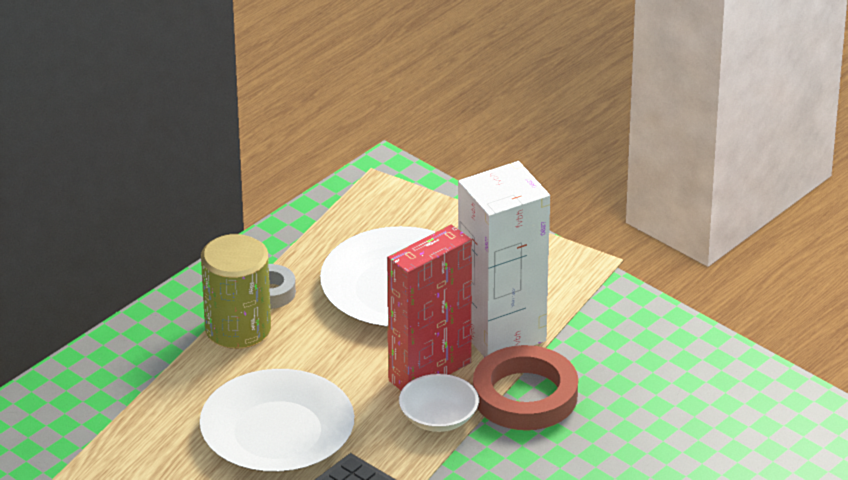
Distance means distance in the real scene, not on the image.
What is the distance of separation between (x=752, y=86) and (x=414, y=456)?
151.8cm

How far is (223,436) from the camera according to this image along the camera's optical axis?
3.558 m

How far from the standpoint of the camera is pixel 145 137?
13.402ft

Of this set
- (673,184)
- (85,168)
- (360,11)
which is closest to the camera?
(85,168)

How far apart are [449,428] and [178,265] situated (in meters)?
0.791

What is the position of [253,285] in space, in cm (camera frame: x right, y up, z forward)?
(-18.7, -5.0, 363.7)

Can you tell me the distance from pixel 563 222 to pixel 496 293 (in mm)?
1527

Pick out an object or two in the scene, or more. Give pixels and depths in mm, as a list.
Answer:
- box (429,307): 3569 mm

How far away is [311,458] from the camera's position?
11.559ft

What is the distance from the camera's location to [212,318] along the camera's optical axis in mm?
3670

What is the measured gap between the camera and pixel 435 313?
11.750ft

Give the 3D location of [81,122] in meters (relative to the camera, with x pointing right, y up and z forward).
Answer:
(-0.410, 0.141, 3.980)

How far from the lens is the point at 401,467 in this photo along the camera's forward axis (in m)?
3.534

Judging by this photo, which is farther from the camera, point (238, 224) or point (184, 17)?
point (238, 224)

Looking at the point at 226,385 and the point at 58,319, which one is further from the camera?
the point at 58,319

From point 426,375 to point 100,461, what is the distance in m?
0.368

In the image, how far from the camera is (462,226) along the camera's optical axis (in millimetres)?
3619

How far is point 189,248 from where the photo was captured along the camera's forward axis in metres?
4.250
